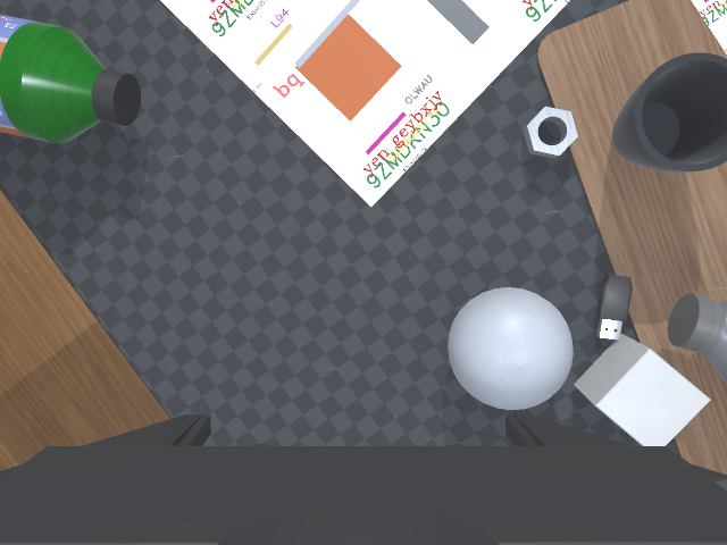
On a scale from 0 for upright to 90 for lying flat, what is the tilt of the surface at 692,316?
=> 1°
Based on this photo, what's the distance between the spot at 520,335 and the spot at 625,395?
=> 73 mm
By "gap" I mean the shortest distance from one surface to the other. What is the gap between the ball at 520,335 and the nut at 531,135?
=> 80 mm
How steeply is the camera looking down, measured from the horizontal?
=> 83°
